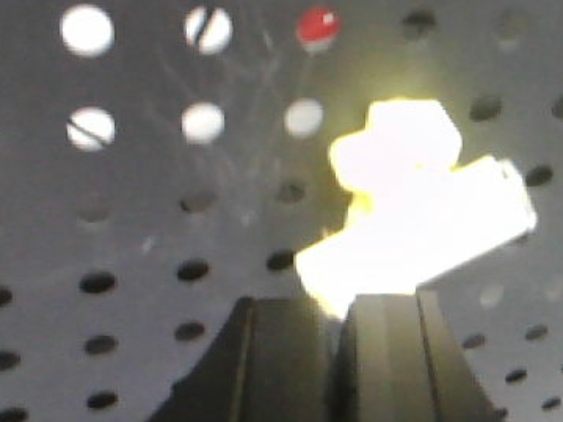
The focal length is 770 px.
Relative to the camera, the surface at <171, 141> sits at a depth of 126 mm.
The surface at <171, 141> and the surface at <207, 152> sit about 7 mm from each other.
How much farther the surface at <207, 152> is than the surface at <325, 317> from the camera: 23 mm.
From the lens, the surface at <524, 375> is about 199 mm away.
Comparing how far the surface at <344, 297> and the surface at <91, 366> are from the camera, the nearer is the surface at <344, 297>.
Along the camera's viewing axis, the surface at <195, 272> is 149 mm out.
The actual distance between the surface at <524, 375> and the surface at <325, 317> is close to 112 mm.
